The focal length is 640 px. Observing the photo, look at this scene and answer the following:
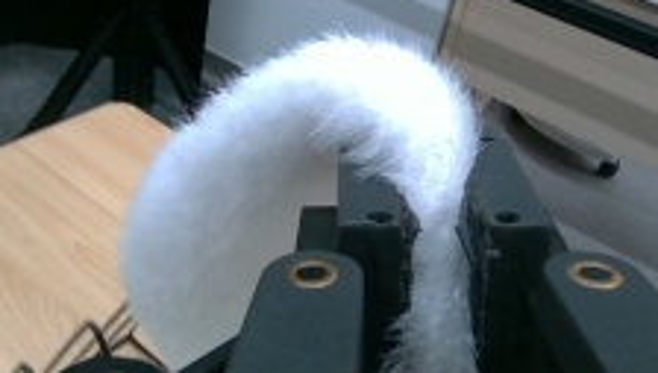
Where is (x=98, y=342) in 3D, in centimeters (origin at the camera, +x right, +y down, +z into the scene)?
(-16.3, 11.0, 47.3)

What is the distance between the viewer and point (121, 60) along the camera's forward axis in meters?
1.646

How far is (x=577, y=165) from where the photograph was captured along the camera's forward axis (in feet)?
6.254

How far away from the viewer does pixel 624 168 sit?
6.359 ft

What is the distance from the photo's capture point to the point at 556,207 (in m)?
1.736

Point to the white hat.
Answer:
(330,133)

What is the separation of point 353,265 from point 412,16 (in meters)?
1.510

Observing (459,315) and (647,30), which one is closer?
(459,315)

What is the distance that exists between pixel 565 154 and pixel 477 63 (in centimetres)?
62.1

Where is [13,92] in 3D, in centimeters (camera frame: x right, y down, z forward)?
(-85.6, -25.8, 176.1)

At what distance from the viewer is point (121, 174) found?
65.8cm

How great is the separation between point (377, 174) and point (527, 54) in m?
1.418

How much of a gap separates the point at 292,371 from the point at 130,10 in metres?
1.626

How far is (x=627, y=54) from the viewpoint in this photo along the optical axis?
4.193 ft

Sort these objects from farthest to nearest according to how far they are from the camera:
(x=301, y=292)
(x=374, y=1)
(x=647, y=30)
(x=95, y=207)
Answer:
(x=374, y=1) > (x=647, y=30) > (x=95, y=207) > (x=301, y=292)

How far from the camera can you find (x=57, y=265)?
0.555 meters

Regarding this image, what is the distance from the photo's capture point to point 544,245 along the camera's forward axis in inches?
3.09

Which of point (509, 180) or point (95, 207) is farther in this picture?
point (95, 207)
